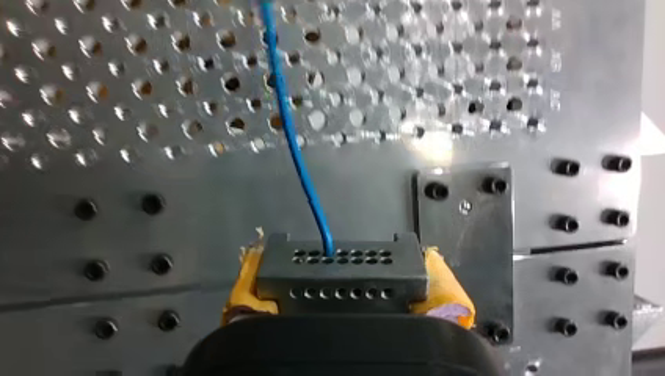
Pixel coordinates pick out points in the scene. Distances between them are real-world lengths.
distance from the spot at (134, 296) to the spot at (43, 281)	4 centimetres.
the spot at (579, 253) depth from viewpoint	26 centimetres.
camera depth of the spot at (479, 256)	25 centimetres.
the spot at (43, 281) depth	23 centimetres.
